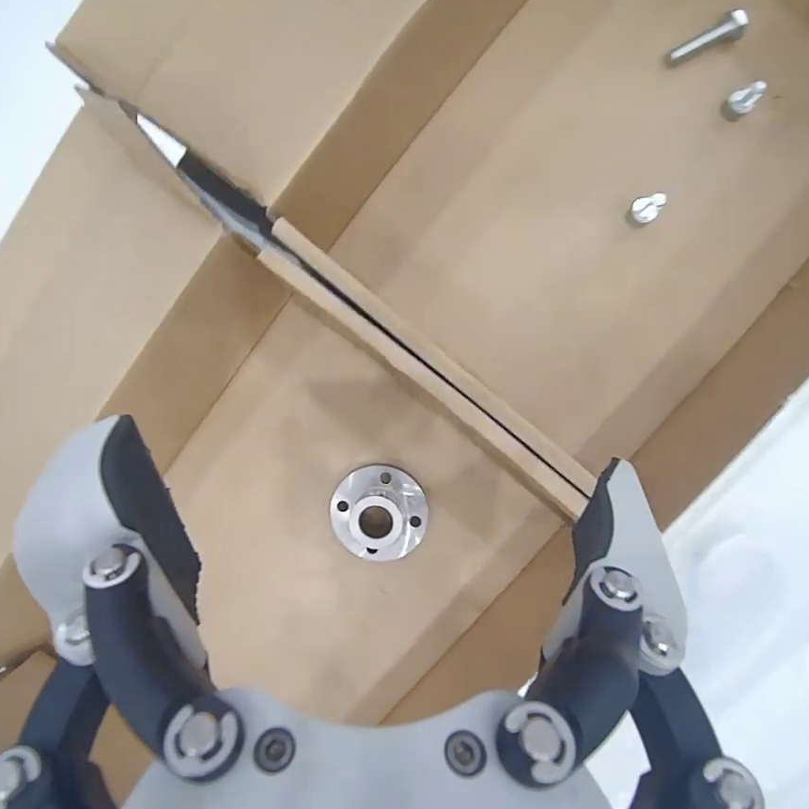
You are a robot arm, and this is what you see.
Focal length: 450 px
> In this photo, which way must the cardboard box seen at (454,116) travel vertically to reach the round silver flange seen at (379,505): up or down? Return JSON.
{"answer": "down"}
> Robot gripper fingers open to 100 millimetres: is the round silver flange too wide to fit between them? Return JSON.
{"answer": false}
